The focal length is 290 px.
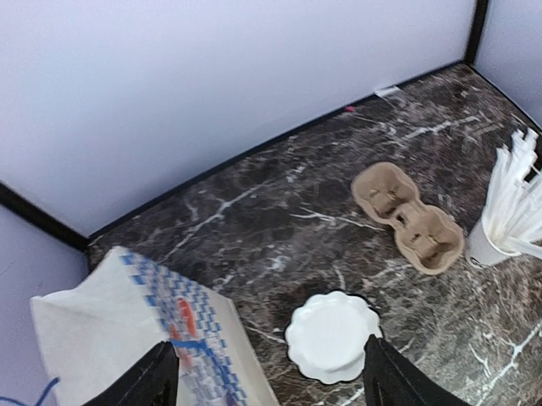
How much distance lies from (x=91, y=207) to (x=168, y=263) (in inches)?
9.39

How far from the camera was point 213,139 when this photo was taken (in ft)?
1.92

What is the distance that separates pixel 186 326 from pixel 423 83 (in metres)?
0.73

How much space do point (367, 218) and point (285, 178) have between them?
0.18 m

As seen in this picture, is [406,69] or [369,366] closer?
[369,366]

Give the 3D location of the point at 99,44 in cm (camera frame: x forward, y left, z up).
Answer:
(34.5, 24.8, 24.1)

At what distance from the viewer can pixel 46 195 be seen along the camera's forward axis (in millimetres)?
503

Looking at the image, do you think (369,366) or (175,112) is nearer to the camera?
(369,366)

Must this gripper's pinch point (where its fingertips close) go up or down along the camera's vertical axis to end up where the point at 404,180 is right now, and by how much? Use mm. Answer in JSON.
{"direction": "up", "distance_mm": 94}

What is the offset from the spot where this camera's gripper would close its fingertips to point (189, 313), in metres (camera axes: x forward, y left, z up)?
(0.212, 0.086, -0.069)

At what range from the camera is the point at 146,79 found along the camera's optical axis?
16.84 inches

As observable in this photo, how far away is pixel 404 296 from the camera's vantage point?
408 mm

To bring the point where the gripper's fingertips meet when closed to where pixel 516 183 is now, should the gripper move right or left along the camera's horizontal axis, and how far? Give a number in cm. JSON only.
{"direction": "right", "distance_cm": 28.2}

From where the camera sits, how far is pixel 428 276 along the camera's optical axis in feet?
1.35

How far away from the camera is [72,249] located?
0.61 meters

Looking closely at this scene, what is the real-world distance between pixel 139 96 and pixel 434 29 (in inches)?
26.87

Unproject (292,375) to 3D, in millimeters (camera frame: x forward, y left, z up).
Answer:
(392, -44, -264)

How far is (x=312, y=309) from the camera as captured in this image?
1.345 feet

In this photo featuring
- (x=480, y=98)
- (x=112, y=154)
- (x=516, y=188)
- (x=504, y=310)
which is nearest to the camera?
(x=516, y=188)

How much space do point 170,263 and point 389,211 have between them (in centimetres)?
41.9

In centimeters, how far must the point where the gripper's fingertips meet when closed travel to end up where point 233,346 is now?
30.5

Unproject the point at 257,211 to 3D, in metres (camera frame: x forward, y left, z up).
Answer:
(0.548, 0.013, -0.013)

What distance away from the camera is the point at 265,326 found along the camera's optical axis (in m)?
0.44

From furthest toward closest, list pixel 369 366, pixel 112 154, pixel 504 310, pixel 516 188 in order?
pixel 112 154 → pixel 504 310 → pixel 516 188 → pixel 369 366

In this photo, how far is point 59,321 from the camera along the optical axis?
237 mm

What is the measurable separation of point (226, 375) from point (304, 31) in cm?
55.2

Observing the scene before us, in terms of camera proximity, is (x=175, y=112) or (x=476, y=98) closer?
(x=175, y=112)
